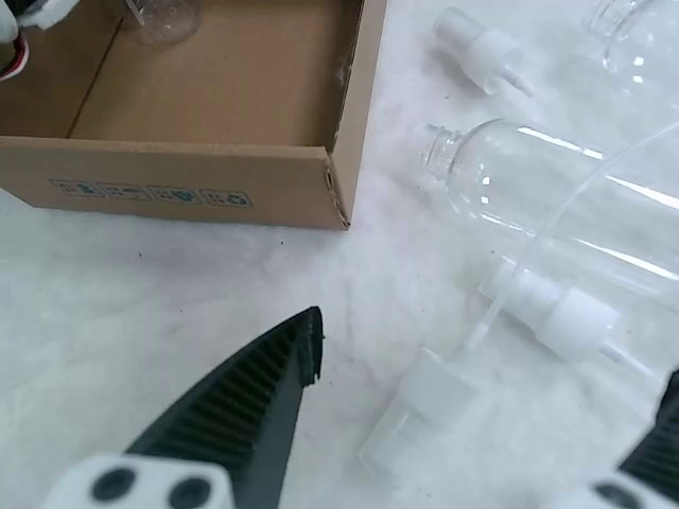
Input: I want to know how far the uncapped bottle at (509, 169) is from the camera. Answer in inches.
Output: 7.9
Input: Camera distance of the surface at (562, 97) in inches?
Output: 8.3
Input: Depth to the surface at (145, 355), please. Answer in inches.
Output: 7.4
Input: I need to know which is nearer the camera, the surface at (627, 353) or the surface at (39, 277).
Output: surface at (627, 353)
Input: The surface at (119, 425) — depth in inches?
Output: 7.0
